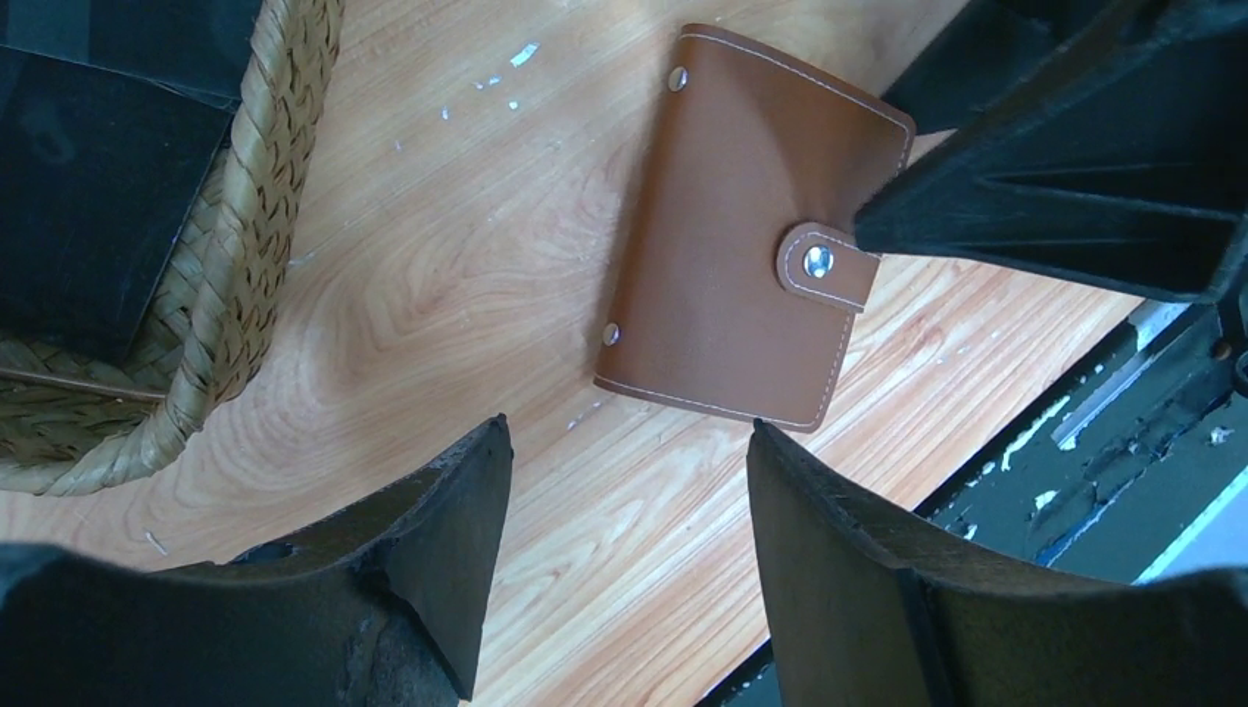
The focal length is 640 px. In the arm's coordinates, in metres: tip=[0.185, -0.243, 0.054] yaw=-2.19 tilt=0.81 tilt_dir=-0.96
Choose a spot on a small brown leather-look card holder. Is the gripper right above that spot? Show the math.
Small brown leather-look card holder: pixel (777, 148)
Where the gripper would land: (579, 396)
Error right in the image ≈ 0.055 m
Error up in the image ≈ 0.073 m
Image right, in the arm's axes = (cos(yaw), sin(yaw)) = (cos(-2.19), sin(-2.19)) = (-0.580, -0.814)
Image up, in the arm's axes = (-sin(yaw), cos(yaw)) = (0.814, -0.580)
Move = error right × image right + error up × image up = 0.055 × (-0.580, -0.814) + 0.073 × (0.814, -0.580) = (0.028, -0.087) m
Goal = tip + move = (0.185, -0.243) + (0.028, -0.087) = (0.213, -0.330) m
Distance to move = √(0.028² + (-0.087)²) = 0.091 m
Lined up (within 0.02 m)? 0.091 ≥ 0.02, so no
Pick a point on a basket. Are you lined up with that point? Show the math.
Basket: pixel (66, 401)
Where the gripper would land: (579, 396)
Error right in the image ≈ -0.119 m
Error up in the image ≈ 0.008 m
Image right, in the arm's axes = (cos(yaw), sin(yaw)) = (cos(-2.19), sin(-2.19)) = (-0.580, -0.814)
Image up, in the arm's axes = (-sin(yaw), cos(yaw)) = (0.814, -0.580)
Move = error right × image right + error up × image up = -0.119 × (-0.580, -0.814) + 0.008 × (0.814, -0.580) = (0.076, 0.092) m
Goal = tip + move = (0.185, -0.243) + (0.076, 0.092) = (0.261, -0.151) m
Distance to move = √(0.076² + 0.092²) = 0.119 m
Lined up (within 0.02 m)? 0.119 ≥ 0.02, so no
